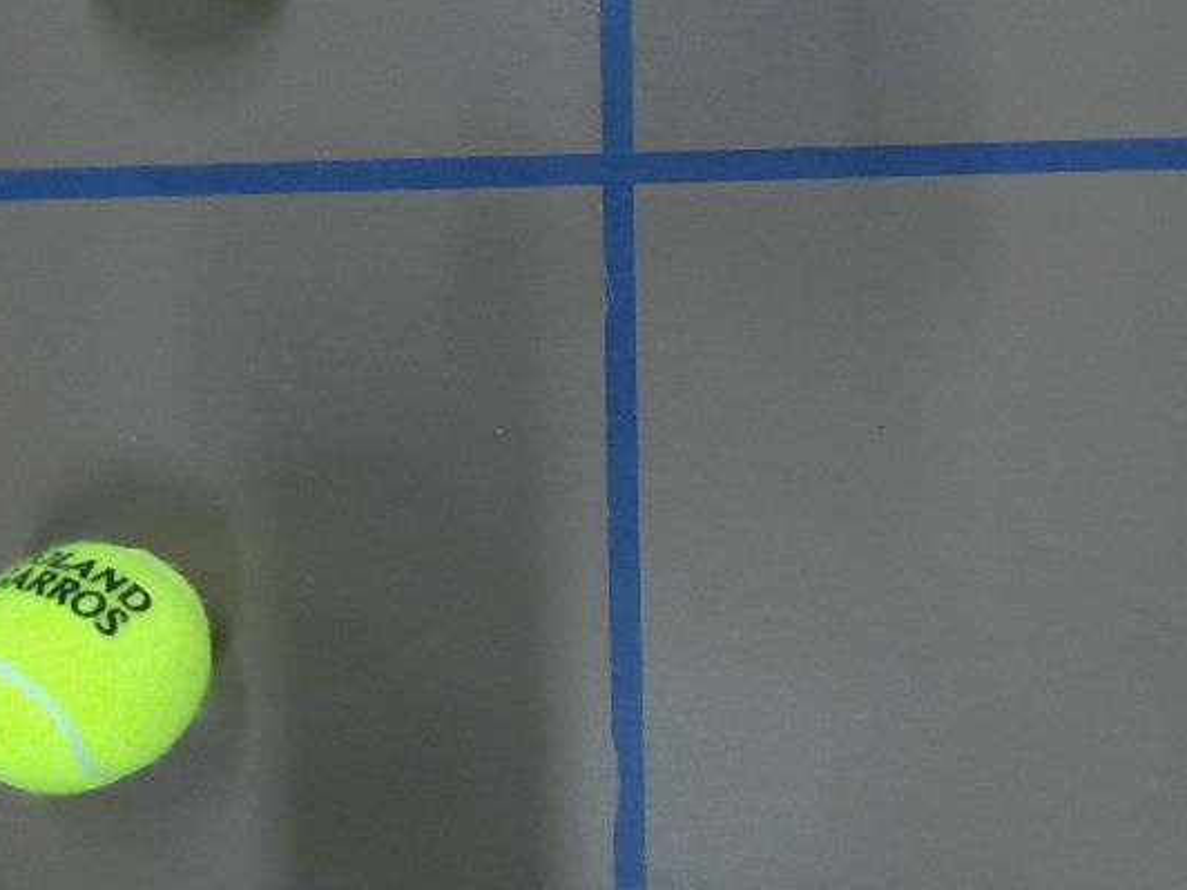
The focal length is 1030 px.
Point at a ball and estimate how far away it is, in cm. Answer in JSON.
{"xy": [76, 661], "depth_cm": 26.9}
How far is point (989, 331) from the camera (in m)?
0.326
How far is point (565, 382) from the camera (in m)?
0.329
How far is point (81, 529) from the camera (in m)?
0.332
